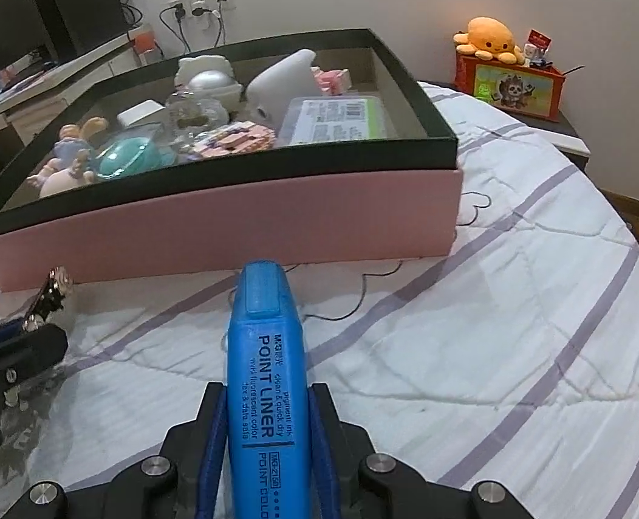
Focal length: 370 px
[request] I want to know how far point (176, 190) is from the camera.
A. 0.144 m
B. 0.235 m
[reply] A. 0.144 m
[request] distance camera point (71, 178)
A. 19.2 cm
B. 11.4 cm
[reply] A. 19.2 cm
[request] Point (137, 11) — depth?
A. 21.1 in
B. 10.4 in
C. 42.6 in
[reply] C. 42.6 in
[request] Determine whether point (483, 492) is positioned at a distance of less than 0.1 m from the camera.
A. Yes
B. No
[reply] A. Yes
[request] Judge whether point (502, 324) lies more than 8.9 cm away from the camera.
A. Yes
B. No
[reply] A. Yes
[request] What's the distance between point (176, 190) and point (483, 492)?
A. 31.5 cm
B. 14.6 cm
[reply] B. 14.6 cm
